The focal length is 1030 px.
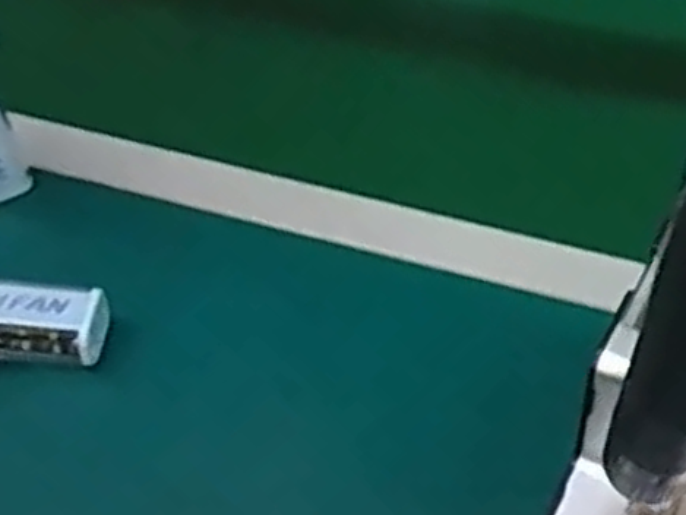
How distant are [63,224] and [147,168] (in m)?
0.07

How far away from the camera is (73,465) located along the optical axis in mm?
617

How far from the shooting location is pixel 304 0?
1181 mm

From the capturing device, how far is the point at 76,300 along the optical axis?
0.57m

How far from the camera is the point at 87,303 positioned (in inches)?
22.52

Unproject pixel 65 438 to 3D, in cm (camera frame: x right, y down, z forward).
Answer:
(-15.9, 10.5, 60.9)

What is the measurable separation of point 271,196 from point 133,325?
4.80 inches

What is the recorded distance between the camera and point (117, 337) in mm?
593

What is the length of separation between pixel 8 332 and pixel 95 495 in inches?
4.63

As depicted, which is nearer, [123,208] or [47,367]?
[47,367]

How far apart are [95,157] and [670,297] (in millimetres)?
466

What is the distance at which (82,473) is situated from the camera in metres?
0.62

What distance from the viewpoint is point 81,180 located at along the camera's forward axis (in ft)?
2.19

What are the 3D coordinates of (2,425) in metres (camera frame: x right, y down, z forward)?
(-0.190, 0.095, 0.598)

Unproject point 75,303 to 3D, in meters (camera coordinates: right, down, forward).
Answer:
(-0.142, 0.026, 0.573)

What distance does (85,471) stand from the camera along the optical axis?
0.62 m

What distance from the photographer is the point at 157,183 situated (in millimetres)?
658

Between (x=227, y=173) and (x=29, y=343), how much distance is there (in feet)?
0.51

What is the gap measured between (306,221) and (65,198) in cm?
15.0
